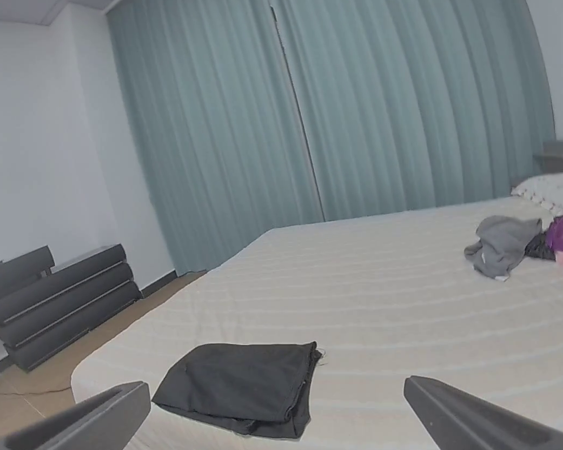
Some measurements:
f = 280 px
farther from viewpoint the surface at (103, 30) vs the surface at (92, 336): surface at (103, 30)
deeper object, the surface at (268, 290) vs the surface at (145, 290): surface at (145, 290)
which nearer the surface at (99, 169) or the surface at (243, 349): surface at (243, 349)
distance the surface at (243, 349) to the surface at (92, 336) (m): 1.87
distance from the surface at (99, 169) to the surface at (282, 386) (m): 2.48
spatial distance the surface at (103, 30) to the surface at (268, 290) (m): 3.08
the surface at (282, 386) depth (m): 0.46
